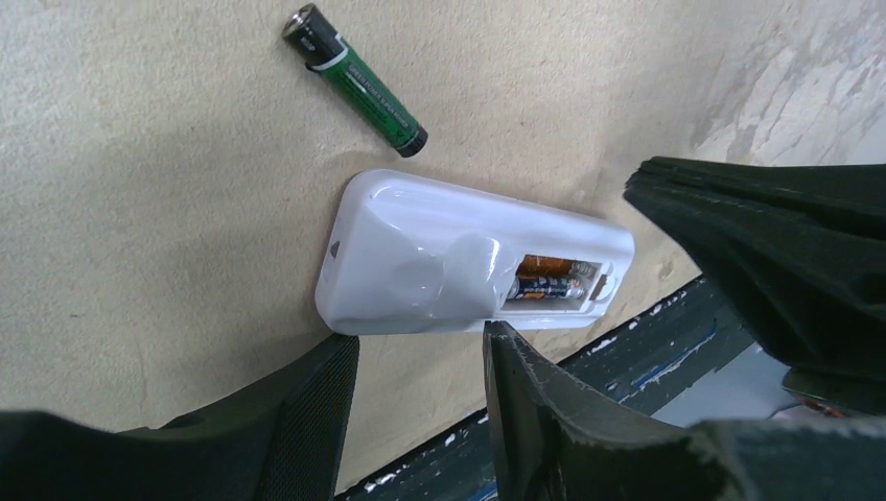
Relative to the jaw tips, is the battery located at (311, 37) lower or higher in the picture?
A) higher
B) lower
A)

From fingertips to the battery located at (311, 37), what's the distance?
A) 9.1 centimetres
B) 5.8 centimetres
A)

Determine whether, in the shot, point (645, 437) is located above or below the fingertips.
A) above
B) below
B)

